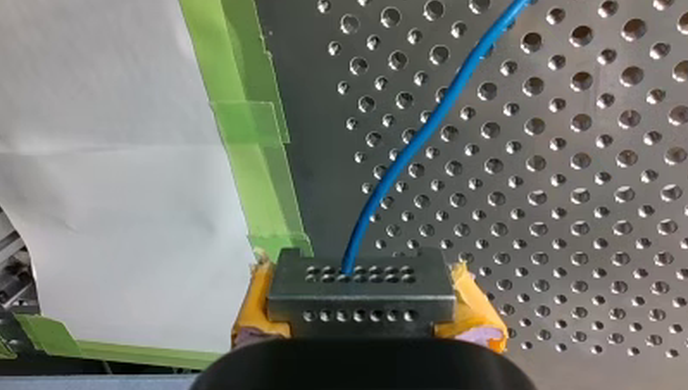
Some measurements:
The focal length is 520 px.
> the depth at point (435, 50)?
From the lens, point (435, 50) is about 24.8 cm away.
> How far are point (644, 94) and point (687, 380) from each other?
Measured in 3D, the distance from point (644, 94) to point (687, 380) is 19.2 cm.
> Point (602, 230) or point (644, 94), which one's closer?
In the depth comparison of point (644, 94) and point (602, 230), the closer one is point (644, 94).
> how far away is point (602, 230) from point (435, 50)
Measured point to point, point (435, 50) and point (602, 230) are 12.9 cm apart.
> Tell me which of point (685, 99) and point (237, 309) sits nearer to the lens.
Of the two, point (685, 99) and point (237, 309), the one nearest the camera is point (685, 99).
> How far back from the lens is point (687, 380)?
The range from the camera to point (687, 380) is 30.9 cm.
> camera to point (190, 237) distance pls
From where the picture was taken, point (190, 237) is about 37.2 cm away.
